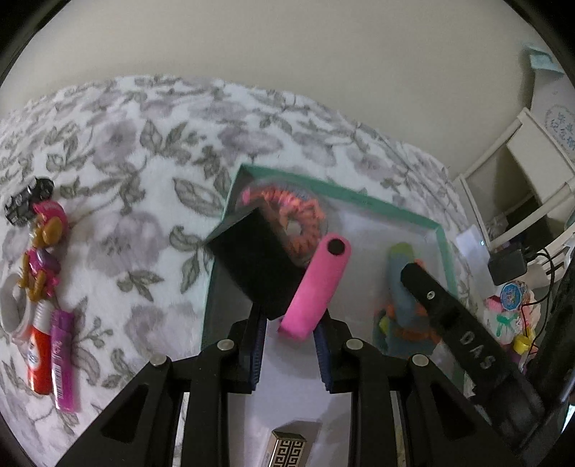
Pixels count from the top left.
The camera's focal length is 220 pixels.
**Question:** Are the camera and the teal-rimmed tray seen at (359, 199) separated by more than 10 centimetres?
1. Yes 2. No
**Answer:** 1

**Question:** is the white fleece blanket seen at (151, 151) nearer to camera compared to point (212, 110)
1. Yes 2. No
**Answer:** 1

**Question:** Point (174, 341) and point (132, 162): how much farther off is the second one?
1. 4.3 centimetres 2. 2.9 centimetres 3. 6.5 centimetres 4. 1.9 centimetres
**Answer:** 1

